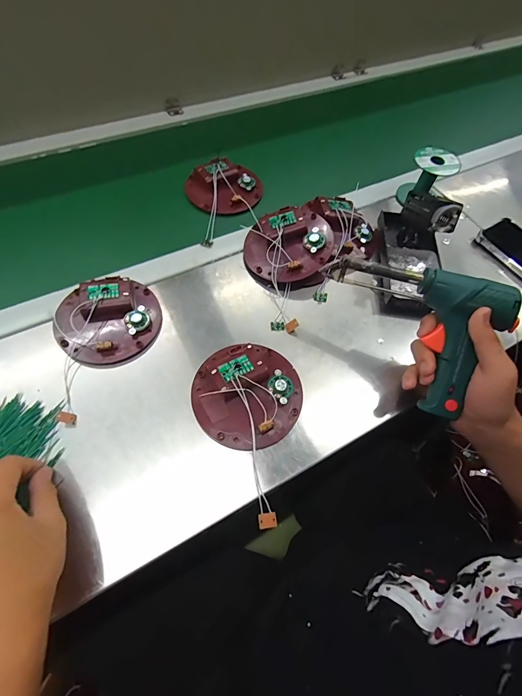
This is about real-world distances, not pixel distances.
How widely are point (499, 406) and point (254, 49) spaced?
4.508ft

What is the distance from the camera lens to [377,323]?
1.465 ft

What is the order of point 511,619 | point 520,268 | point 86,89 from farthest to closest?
point 86,89 > point 520,268 > point 511,619

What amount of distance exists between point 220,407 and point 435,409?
22.7 cm

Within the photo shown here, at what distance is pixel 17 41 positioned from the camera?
35.32 inches

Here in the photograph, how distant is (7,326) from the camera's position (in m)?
0.403

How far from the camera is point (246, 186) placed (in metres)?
0.546

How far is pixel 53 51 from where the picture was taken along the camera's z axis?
915mm

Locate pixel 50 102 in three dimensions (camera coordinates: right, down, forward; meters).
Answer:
(-0.646, -0.752, 1.031)

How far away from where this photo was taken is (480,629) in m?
0.205

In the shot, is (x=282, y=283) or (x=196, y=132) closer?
(x=282, y=283)

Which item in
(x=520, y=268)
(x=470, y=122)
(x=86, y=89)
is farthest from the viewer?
(x=86, y=89)

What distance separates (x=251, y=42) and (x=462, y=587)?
4.850ft

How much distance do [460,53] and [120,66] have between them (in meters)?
0.896

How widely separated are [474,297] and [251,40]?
1262 millimetres

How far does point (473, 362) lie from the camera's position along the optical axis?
32.8 centimetres

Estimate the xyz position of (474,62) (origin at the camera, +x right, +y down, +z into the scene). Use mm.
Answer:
(556, -743, 886)

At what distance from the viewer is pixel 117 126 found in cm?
62.9

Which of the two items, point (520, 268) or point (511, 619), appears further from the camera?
point (520, 268)

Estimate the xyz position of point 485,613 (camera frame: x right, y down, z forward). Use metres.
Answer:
(0.143, 0.169, 0.212)

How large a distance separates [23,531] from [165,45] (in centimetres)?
110.2

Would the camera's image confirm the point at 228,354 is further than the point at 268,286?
No

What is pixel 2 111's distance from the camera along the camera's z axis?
3.357ft
